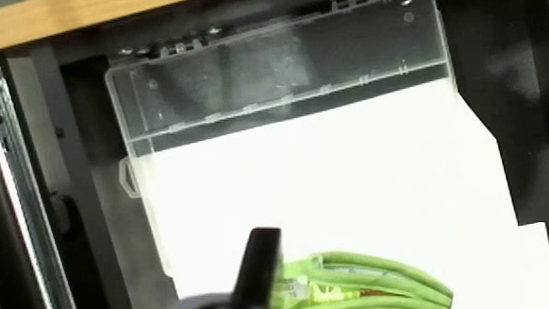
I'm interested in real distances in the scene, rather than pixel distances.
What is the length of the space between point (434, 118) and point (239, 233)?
14.4 cm

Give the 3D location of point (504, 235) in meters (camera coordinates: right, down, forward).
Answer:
(0.143, 0.051, 0.418)

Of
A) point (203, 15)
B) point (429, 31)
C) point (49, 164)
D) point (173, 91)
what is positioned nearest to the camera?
point (203, 15)

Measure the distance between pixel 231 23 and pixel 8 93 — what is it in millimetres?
171

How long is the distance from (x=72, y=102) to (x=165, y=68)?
62mm

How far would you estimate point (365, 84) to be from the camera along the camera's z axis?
42.0 centimetres

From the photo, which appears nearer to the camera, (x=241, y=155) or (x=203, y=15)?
(x=203, y=15)

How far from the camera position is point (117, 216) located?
404 millimetres

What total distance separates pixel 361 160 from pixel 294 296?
0.093m

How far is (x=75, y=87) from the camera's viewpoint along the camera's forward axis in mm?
394

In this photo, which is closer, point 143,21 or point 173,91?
point 143,21

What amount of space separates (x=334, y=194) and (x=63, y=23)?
18.4 cm

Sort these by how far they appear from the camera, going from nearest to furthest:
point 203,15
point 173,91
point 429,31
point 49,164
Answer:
1. point 203,15
2. point 429,31
3. point 173,91
4. point 49,164

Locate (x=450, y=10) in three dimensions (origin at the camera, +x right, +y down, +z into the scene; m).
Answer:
(0.104, -0.085, 0.405)

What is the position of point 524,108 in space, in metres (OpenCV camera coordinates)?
(0.151, -0.028, 0.406)

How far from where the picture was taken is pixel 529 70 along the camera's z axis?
0.402 m

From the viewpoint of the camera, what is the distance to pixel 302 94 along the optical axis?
1.402ft

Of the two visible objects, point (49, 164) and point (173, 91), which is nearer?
point (173, 91)

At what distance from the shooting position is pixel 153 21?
1.220ft

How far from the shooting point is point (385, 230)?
43.2 cm

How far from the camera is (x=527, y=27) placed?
39.6 centimetres

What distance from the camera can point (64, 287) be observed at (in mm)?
465
